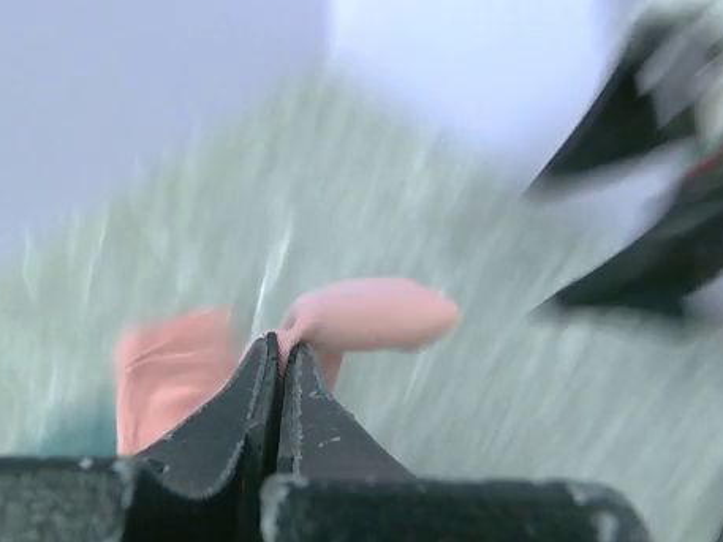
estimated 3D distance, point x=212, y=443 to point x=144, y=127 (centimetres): 70.7
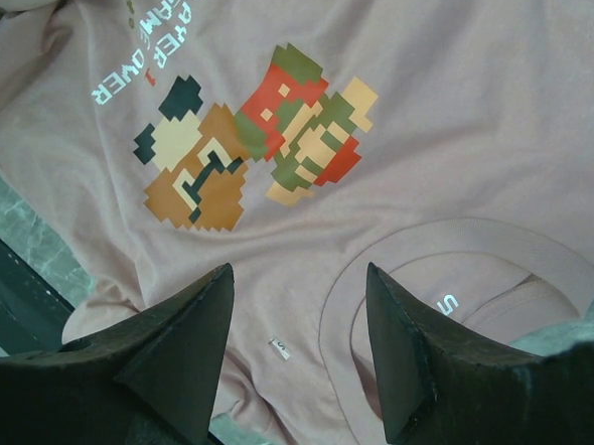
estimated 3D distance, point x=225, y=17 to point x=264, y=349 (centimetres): 25.0
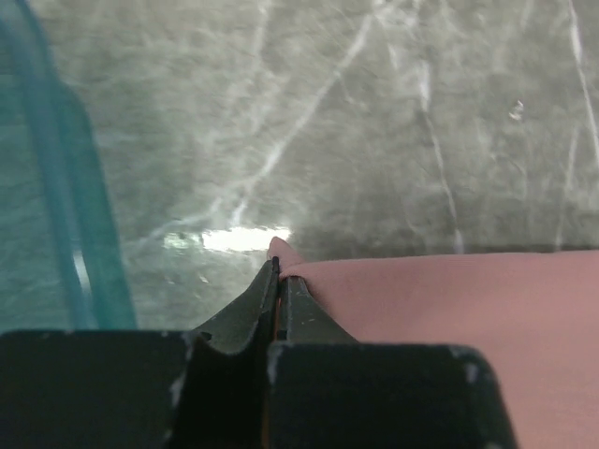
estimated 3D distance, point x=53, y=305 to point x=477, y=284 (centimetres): 27.2
